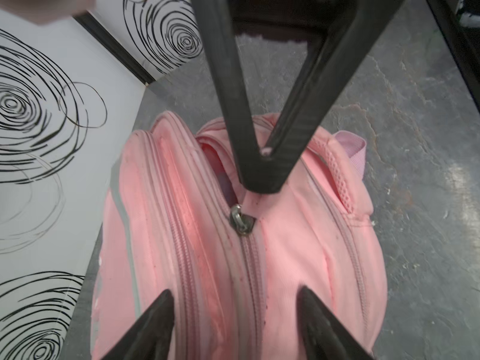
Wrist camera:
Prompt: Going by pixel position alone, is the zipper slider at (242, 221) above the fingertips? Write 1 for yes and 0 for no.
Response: 1.

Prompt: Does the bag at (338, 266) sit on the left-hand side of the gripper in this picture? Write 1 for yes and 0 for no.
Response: 0

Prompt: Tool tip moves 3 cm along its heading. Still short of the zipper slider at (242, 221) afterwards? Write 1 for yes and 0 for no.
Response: 0

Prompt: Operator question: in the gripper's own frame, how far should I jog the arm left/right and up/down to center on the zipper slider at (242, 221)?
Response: The gripper should go 0.3 cm to the right and 3.2 cm up.

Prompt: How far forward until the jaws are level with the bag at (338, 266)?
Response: 1.2 cm or so.

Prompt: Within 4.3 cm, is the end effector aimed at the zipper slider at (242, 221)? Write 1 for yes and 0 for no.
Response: 1

